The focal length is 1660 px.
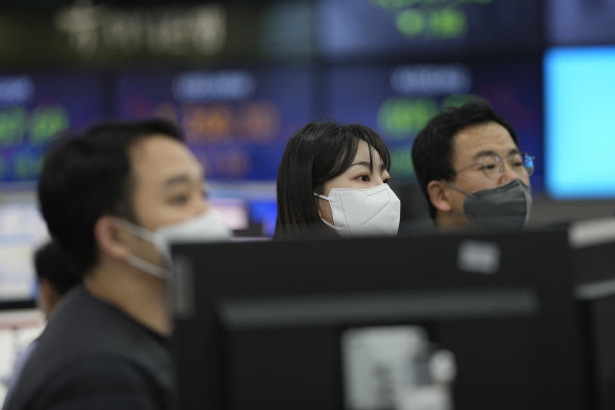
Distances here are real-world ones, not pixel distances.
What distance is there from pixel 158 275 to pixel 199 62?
281 inches

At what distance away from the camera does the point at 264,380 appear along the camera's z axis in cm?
176

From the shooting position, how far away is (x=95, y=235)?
2.55 meters

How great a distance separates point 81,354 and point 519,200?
2.53 m

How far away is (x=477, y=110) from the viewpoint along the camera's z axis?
4777 mm

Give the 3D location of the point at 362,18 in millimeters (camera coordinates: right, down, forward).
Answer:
(295, -1007, 8960)

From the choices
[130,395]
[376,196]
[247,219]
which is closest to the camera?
[130,395]

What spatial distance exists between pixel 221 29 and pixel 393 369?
8.74m

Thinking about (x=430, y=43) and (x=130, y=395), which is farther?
(x=430, y=43)

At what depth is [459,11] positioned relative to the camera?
8773mm

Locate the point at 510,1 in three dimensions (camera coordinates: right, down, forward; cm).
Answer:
(107, -107, 875)

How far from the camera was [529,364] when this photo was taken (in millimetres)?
1817

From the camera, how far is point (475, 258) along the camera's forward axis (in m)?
1.84

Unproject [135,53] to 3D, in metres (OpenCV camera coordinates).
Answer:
(-1.10, -0.97, 10.65)

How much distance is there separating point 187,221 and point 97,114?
7.29 metres

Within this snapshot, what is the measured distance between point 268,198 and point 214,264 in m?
6.96

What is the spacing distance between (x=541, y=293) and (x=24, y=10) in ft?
31.6

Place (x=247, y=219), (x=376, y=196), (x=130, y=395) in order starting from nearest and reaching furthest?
(x=130, y=395) → (x=376, y=196) → (x=247, y=219)

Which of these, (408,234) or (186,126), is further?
(186,126)

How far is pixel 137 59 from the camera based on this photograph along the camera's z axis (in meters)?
10.6

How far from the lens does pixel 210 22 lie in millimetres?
10405

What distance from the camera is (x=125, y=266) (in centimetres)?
253

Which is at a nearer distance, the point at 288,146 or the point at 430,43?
the point at 288,146
